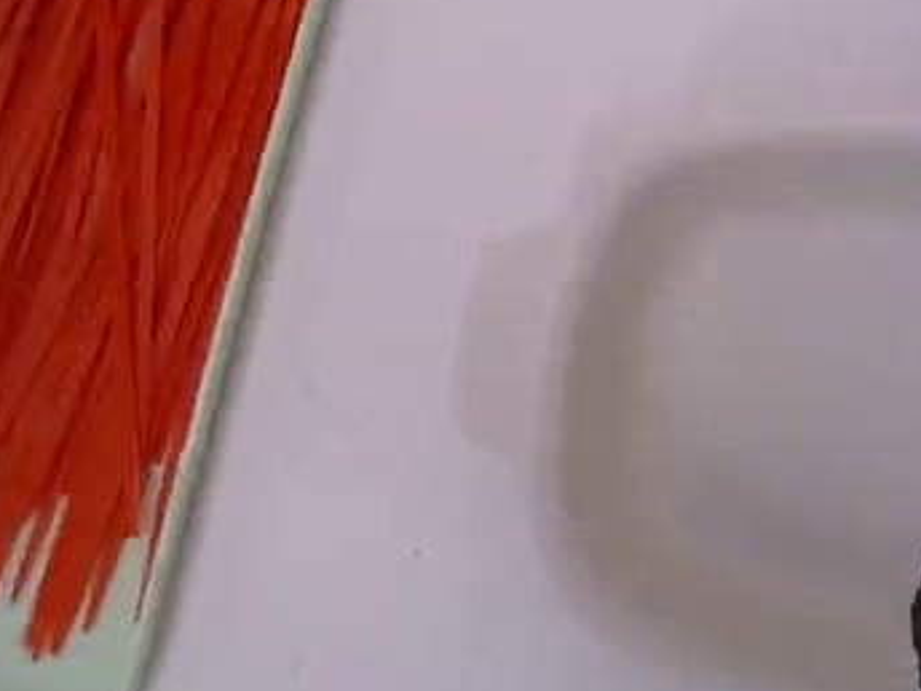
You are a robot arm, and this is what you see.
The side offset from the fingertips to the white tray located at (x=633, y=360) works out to 0.060 m right.
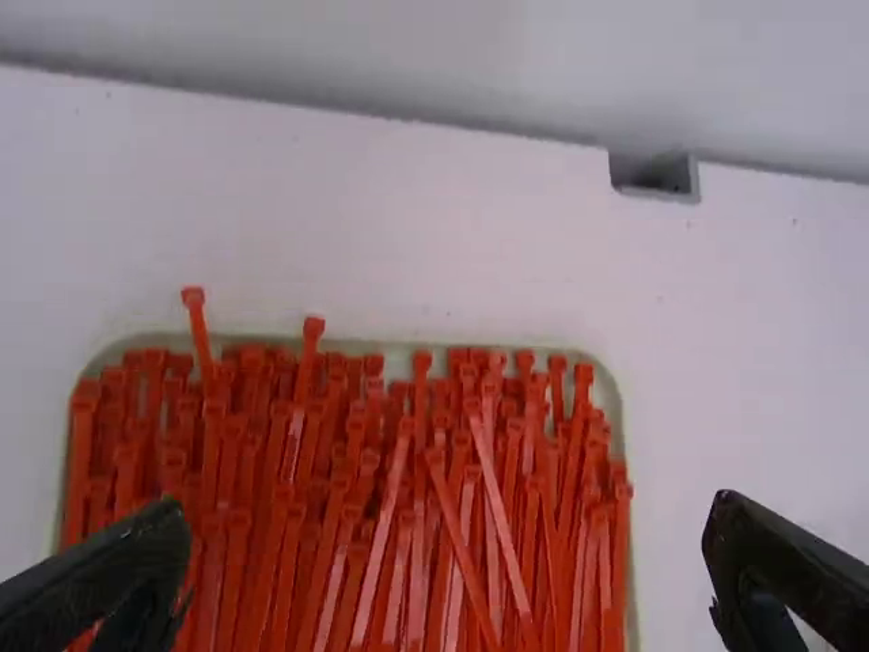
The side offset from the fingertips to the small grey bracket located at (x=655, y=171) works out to 0.148 m right.
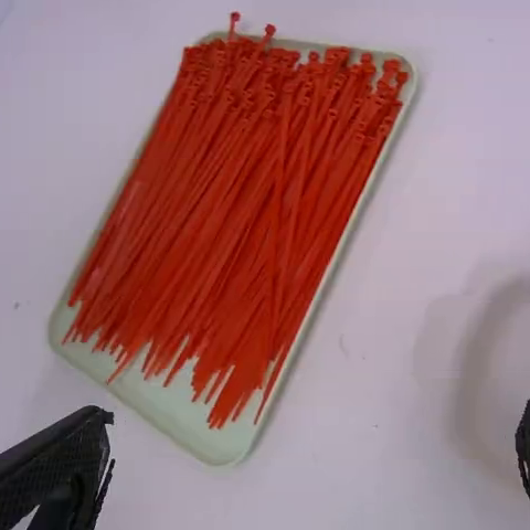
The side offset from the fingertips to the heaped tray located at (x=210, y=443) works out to 0.084 m left.
